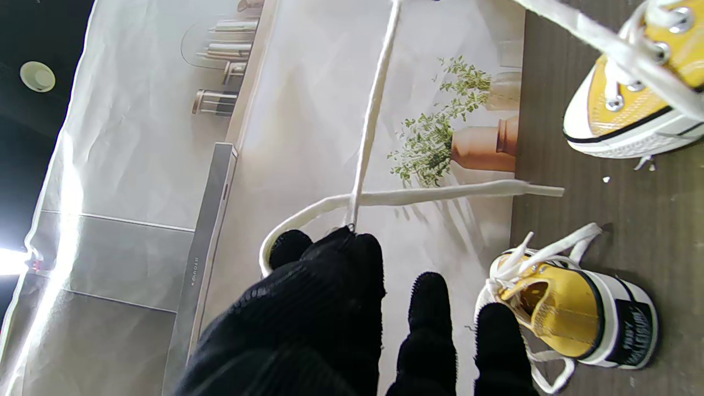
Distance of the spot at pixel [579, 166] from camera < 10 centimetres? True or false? false
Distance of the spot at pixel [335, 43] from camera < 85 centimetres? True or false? true
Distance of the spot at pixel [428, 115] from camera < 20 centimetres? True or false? false
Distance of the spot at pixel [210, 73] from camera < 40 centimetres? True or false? false
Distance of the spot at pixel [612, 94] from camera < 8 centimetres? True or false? false
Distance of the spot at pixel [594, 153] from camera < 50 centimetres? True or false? true
